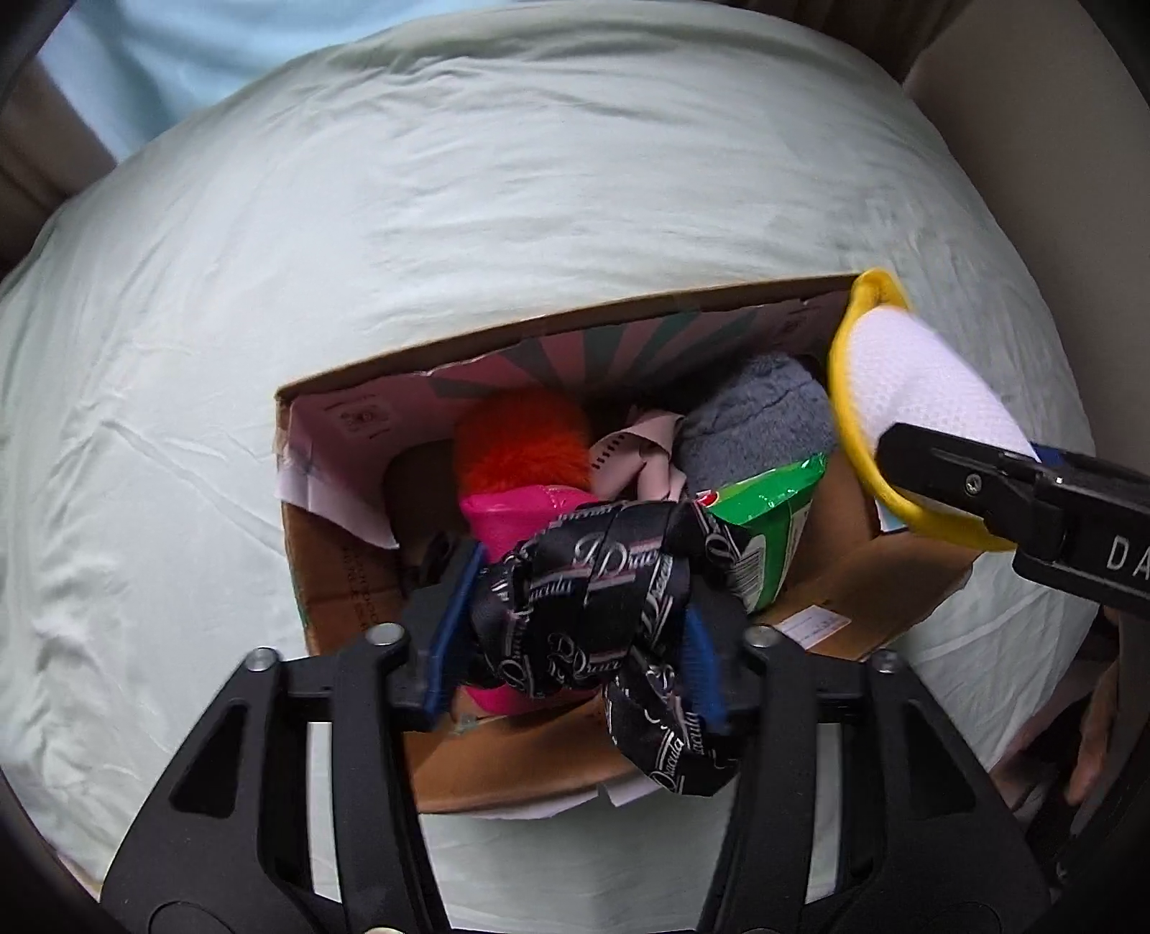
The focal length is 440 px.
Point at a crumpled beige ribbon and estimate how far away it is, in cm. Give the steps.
Pixel: (639, 452)
Edge pixels: (590, 455), (670, 455)
Size in the image = 670 - 590 = 80 px
True size ≈ 3.7 cm
Depth = focal length * true size / size in the image = 440 * 3.7 / 80 = 20.4 cm
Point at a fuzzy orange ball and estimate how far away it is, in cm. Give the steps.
Pixel: (524, 438)
Edge pixels: (455, 444), (589, 438)
Size in the image = sqrt((589 - 455)^2 + (444 - 438)^2) = 134 px
True size ≈ 6.1 cm
Depth = focal length * true size / size in the image = 440 * 6.1 / 134 = 20.0 cm
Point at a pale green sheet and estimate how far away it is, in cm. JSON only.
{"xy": [502, 215], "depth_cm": 28.3}
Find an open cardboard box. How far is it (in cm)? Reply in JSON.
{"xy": [345, 575], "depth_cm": 15.6}
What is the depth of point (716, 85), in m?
0.374
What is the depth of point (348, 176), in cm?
28.9
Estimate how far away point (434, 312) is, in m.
0.257
